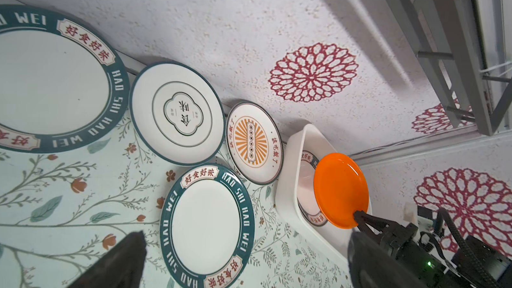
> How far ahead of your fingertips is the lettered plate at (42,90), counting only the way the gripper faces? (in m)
0.199 m
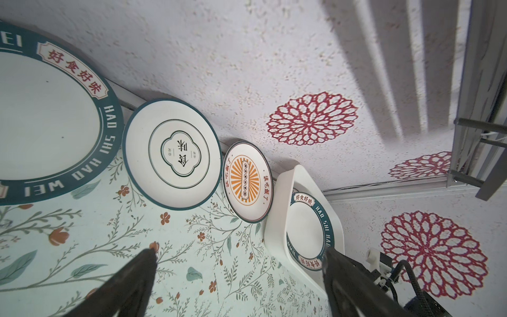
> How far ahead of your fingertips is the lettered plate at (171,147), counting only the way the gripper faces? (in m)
0.220 m
